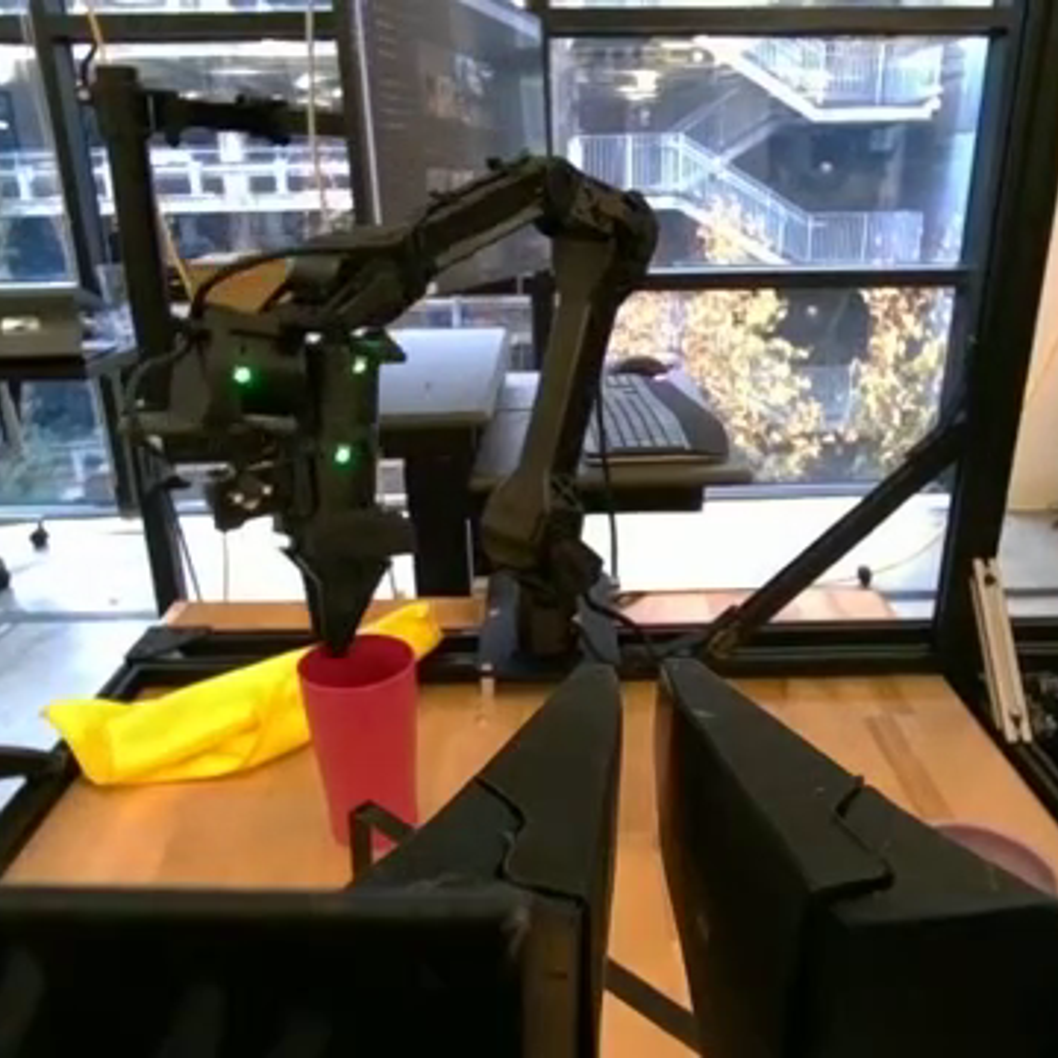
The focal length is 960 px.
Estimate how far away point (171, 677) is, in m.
0.847
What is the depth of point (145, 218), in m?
1.126
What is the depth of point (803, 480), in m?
3.623
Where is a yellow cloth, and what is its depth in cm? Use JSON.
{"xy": [221, 724], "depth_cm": 73.5}
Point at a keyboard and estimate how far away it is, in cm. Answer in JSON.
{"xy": [665, 427], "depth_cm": 133.5}
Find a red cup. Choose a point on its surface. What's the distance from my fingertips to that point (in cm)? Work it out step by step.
Where the fingertips would meet: at (639, 705), depth ≈ 11.0 cm
Red cup: at (357, 686), depth ≈ 59.3 cm
Ahead = object depth − fingertip depth = 59.3 − 11.0 = 48.3 cm
Right of the fingertips ≈ -13.1 cm
Down from the fingertips ≈ 7.3 cm
Distance = √(ahead² + right² + down²) = √(48.3² + (-13.1)² + 7.3²) = 50.6 cm
